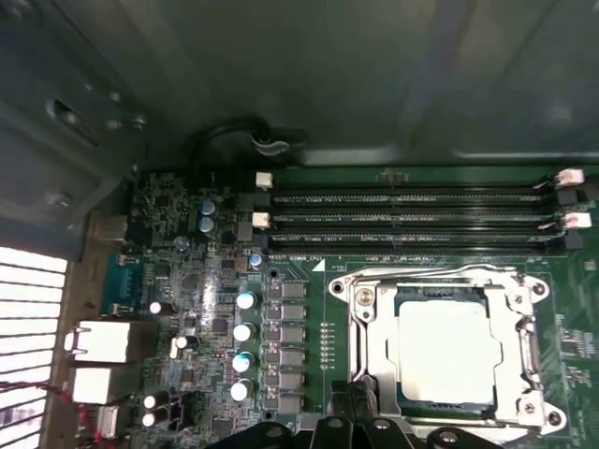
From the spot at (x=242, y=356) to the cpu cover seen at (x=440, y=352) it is 0.089 m.
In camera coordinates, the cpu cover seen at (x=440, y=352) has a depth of 0.164 m.
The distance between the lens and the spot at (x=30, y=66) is 0.105 m.
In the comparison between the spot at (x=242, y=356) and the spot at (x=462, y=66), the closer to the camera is the spot at (x=462, y=66).
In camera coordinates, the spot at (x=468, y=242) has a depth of 0.179 m.
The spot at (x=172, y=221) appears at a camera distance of 0.199 m.
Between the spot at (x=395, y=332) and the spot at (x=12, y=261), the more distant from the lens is the spot at (x=395, y=332).
